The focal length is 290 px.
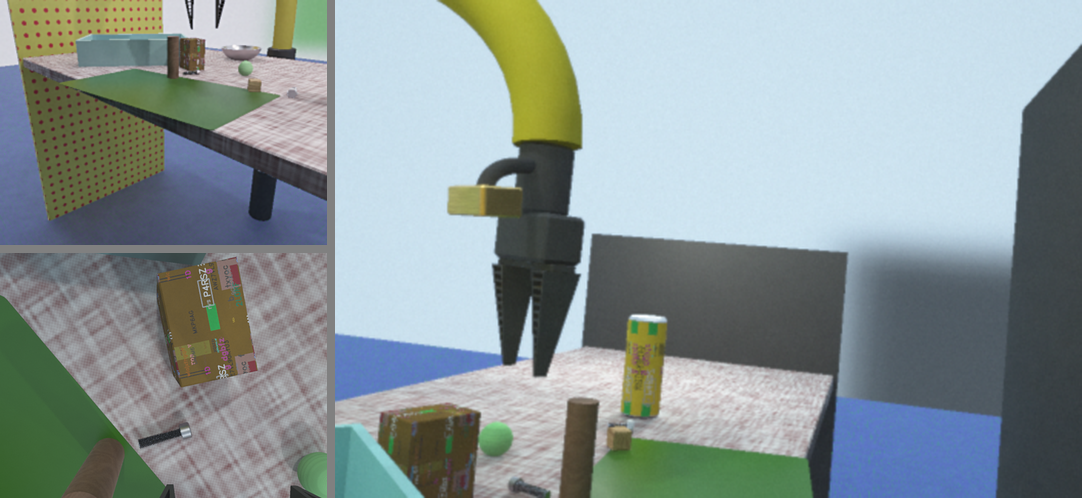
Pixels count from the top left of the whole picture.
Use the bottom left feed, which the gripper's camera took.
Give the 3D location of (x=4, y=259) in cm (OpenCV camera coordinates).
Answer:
(-11.8, -8.6, 21.8)

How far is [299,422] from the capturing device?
9.22 inches

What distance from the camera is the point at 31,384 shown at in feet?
0.740

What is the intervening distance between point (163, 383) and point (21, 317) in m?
0.118

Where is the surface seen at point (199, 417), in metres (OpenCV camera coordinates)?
(0.028, 0.033, 0.232)

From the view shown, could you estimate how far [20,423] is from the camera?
0.228 m

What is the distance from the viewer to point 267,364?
0.753 feet

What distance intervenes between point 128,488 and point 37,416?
3.61 inches

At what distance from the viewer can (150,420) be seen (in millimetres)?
231

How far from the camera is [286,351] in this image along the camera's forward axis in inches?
9.01

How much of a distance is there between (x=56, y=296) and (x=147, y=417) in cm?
11.6

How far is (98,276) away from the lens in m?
0.220

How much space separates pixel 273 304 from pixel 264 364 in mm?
47

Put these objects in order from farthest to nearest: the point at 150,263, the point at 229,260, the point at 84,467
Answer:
1. the point at 150,263
2. the point at 84,467
3. the point at 229,260

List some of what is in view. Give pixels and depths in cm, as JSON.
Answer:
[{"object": "bolt", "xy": [168, 435], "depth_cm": 22.4}, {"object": "ball", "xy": [320, 474], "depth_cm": 20.7}, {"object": "box", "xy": [206, 322], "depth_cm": 15.2}, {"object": "cylinder", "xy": [95, 479], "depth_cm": 15.9}]

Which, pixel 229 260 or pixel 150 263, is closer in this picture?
pixel 229 260

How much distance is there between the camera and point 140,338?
0.739ft
